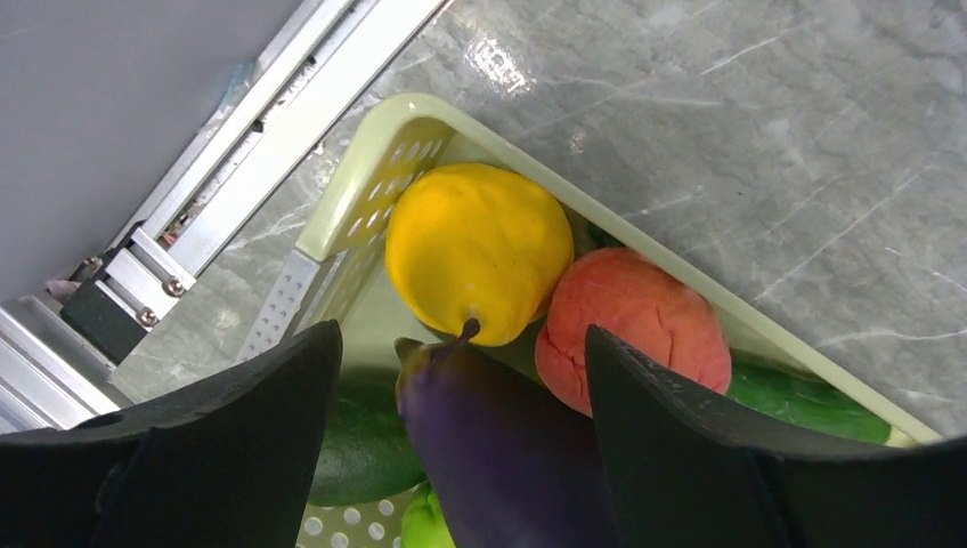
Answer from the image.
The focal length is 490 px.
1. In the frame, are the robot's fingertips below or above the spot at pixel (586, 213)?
In the frame, the robot's fingertips are below the spot at pixel (586, 213).
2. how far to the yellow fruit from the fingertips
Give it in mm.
The separation between the fingertips and the yellow fruit measures 35 mm.
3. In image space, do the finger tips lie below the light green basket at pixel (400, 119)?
Yes.
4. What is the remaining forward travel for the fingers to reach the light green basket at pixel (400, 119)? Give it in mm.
Ignoring sideways offset, the light green basket is ahead of the fingertips along the tool axis by 45 mm.
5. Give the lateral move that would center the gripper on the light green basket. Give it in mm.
Taken left-right from the claw, the light green basket is located 18 mm to the left.
